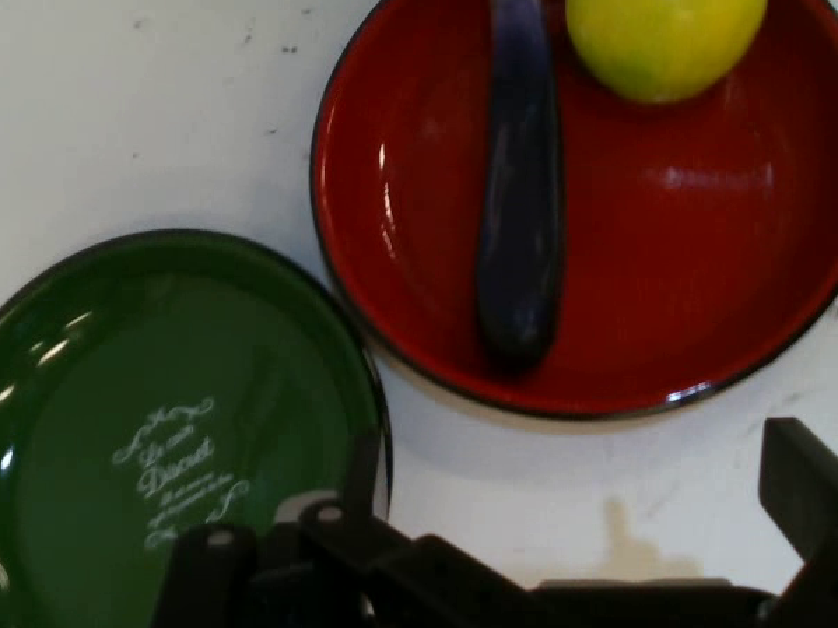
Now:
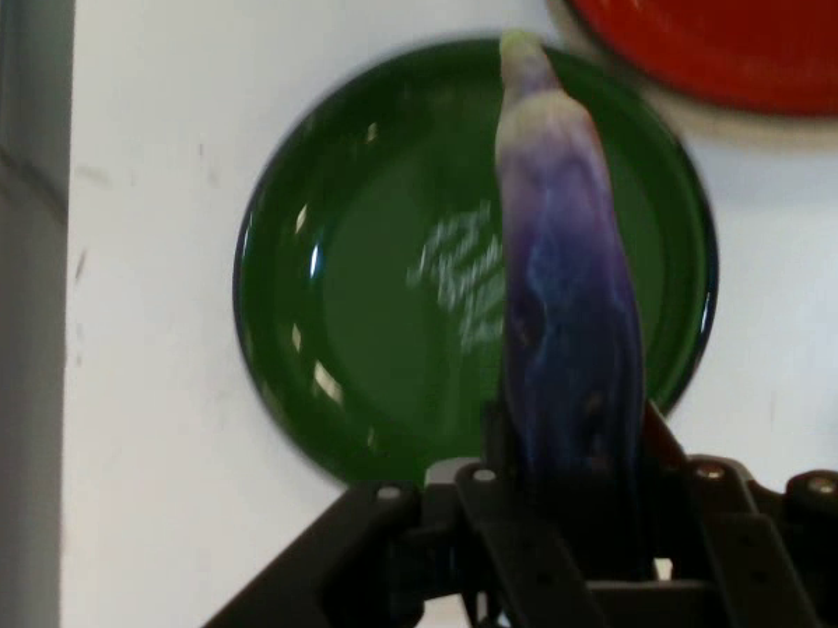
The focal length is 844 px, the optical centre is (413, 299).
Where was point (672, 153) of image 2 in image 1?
[374, 399]
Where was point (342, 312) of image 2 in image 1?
[38, 482]
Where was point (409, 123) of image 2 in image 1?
[152, 305]
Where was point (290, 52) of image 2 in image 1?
[63, 202]
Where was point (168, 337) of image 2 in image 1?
out of view
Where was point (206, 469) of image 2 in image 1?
out of view
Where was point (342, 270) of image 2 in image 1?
[50, 437]
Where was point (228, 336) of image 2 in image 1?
out of view
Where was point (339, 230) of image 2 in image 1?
[58, 394]
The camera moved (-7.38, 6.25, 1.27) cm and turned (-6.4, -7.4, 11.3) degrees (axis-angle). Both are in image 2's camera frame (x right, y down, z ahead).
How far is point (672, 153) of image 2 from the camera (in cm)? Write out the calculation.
Same point in image 1: (374, 399)
Lens distortion: small
Without the rotation = (374, 399) rotated by (6.4, 7.4, -11.3) degrees = (494, 300)
Shift in x = 494 − 672 = -178 px
Pixels from centre = 494 − 413 = 81 px
Depth = (focal length × move right − pixels from centre × move ahead) ÷ shift = (844 × (-7.38) − 81 × 1.27) ÷ (-178) = (-6228.72 − 102.87) ÷ (-178) = -6331.59 ÷ (-178) = 35.6 cm
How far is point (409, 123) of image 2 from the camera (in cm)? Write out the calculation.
Same point in image 1: (152, 305)
Lens distortion: small
Without the rotation = (152, 305) rotated by (6.4, 7.4, -11.3) degrees = (263, 251)
Shift in x = 263 − 409 = -146 px
Pixels from centre = 263 − 413 = -150 px
Depth = (focal length × move right − pixels from centre × move ahead) ÷ shift = (844 × (-7.38) − (-150) × 1.27) ÷ (-146) = (-6228.72 − (-190.5)) ÷ (-146) = -6038.22 ÷ (-146) = 41.4 cm
